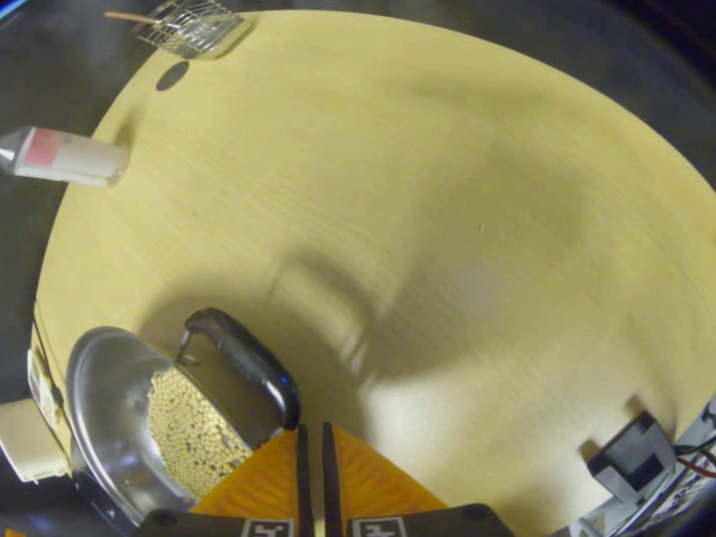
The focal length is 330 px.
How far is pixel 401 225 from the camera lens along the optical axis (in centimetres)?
18.3

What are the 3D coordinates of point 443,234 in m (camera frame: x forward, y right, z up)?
(0.175, 0.048, 0.022)

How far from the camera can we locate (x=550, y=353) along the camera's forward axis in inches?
5.88

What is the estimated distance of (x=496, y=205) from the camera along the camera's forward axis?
167mm

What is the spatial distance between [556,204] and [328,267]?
0.478 ft

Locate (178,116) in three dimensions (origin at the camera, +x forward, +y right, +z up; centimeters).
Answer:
(26.2, -17.7, 19.0)

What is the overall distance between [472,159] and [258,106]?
0.177 m

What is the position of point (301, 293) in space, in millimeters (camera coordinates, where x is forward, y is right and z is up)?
(199, -35, -18)

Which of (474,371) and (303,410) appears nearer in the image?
(474,371)

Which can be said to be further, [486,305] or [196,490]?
[196,490]

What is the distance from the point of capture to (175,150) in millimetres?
256

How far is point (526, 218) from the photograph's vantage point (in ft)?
0.527

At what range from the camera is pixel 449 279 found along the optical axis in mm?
172

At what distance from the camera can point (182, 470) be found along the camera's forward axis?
0.213 m

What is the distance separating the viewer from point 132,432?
214mm

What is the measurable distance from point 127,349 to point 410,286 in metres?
0.219

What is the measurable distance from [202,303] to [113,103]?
1.458ft

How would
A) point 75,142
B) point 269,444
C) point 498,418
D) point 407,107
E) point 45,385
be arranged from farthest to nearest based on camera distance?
point 45,385, point 75,142, point 407,107, point 498,418, point 269,444

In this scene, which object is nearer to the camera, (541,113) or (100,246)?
(541,113)

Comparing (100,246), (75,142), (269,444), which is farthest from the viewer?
(100,246)

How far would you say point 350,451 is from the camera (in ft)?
0.354

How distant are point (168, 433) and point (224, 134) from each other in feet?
1.037

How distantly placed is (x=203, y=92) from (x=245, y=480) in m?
0.360
